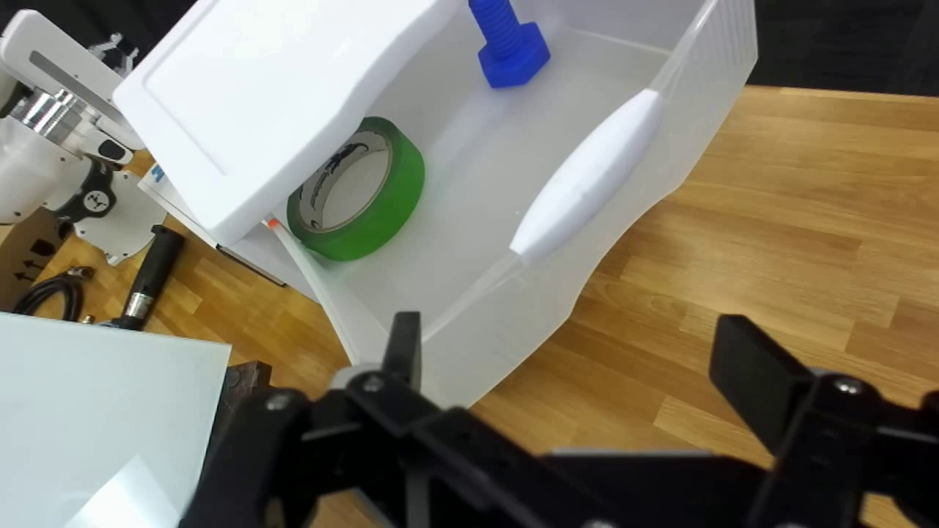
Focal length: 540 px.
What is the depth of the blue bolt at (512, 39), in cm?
37.2
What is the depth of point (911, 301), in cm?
39.3
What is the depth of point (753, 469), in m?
0.09
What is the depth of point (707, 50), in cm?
24.8
